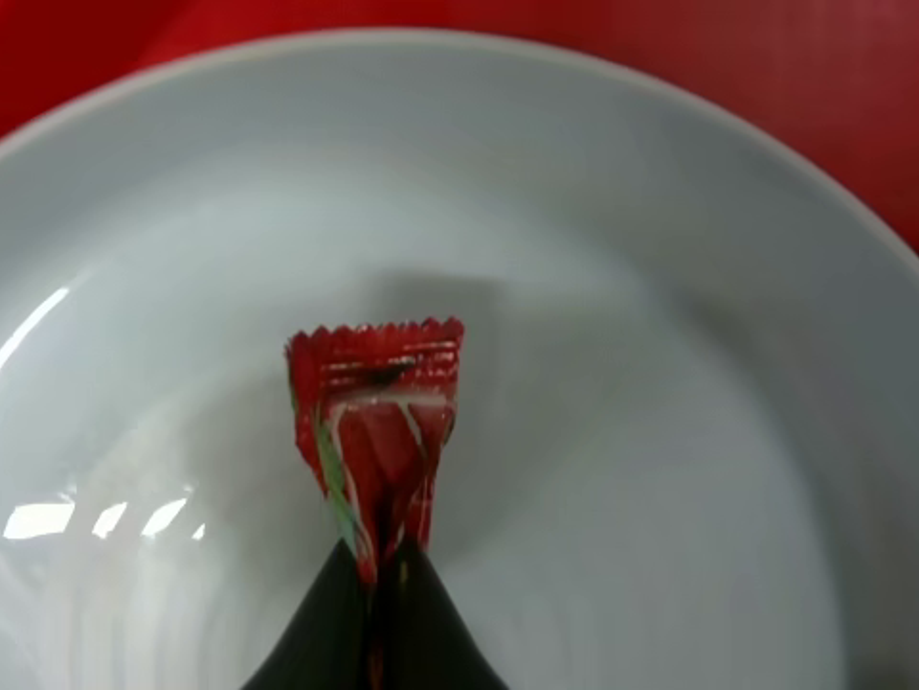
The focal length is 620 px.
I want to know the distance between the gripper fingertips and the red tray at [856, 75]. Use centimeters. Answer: About 10.4 centimeters straight-line.
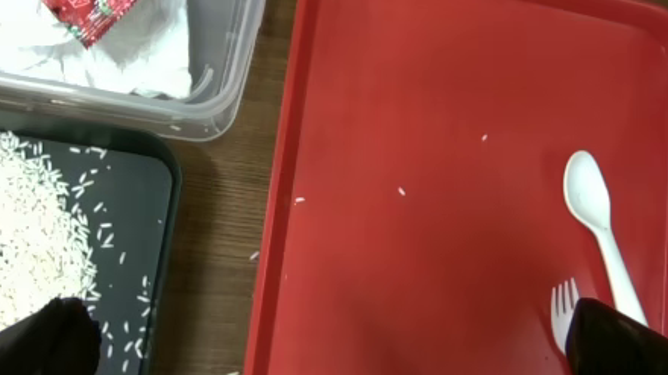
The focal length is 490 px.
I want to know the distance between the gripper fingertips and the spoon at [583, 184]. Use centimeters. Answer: About 28.8 centimeters straight-line.
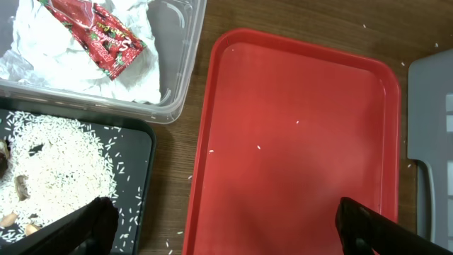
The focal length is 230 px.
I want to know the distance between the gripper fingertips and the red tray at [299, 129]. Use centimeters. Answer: About 25.9 centimeters straight-line.
